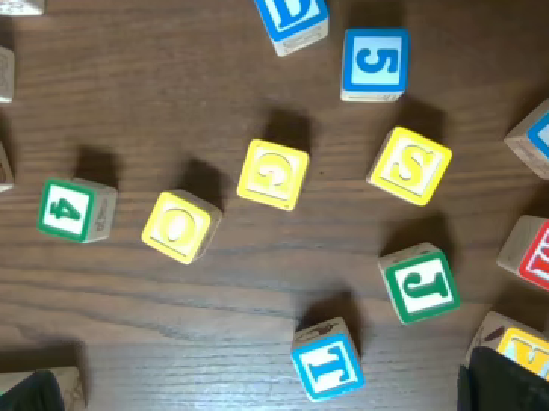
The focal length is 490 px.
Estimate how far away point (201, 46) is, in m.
0.28
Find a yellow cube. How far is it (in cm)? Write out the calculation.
Pixel: (276, 163)
Edges: (244, 167), (301, 182)
Size in the image = √((301 − 244)² + (182 − 167)²) = 59 px
Real size ≈ 3.0 cm
Distance from the camera = focal length × real size / size in the image = 490 × 3.0 / 59 = 24.9 cm
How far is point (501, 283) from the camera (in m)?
0.26
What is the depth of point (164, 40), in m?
0.28
